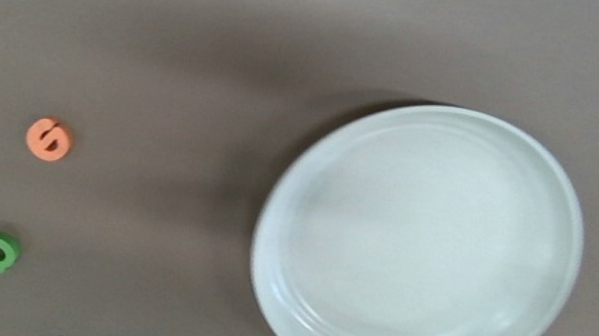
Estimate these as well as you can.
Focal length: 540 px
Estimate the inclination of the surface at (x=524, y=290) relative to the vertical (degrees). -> 65
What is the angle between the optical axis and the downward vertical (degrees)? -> 21
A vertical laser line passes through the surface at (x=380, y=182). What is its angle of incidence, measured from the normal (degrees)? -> 2
